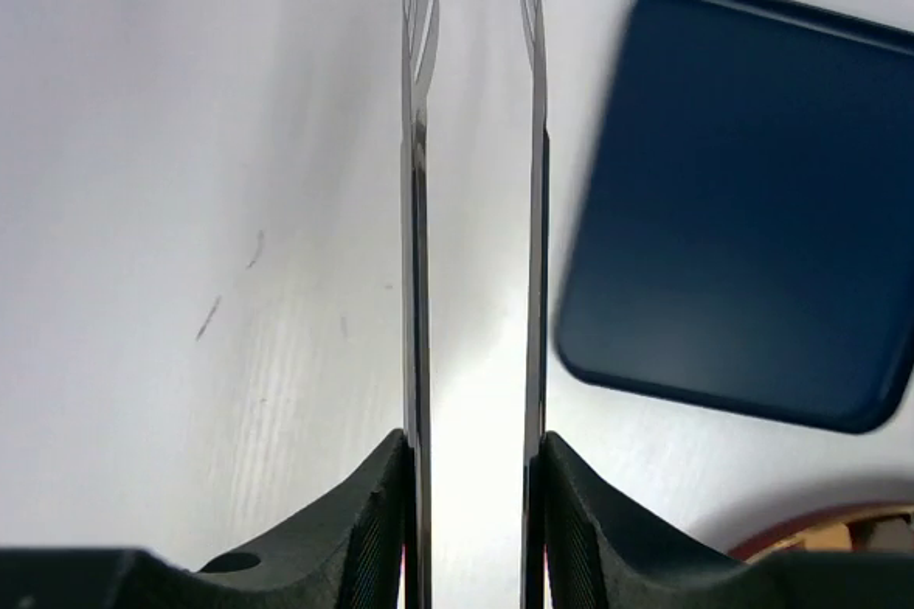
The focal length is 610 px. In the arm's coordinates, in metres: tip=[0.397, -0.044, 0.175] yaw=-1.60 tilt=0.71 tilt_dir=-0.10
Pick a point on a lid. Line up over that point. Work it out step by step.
Lid: pixel (765, 219)
Spot straight below the gripper: (457, 358)
Offset right in the image ≈ 0.153 m
Offset up in the image ≈ 0.068 m
Image right, in the arm's axes = (cos(yaw), sin(yaw)) = (cos(-1.60), sin(-1.60)) = (-0.029, -1.000)
Image up, in the arm's axes = (-sin(yaw), cos(yaw)) = (1.000, -0.029)
Move = offset right * image right + offset up * image up = 0.153 * (-0.029, -1.000) + 0.068 * (1.000, -0.029) = (0.064, -0.155) m
Goal = tip + move = (0.397, -0.044) + (0.064, -0.155) = (0.461, -0.199) m
Length of the move = sqrt(0.064^2 + (-0.155)^2) = 0.168 m
Lined up already (within 0.02 m)? 0.168 >= 0.02, so no
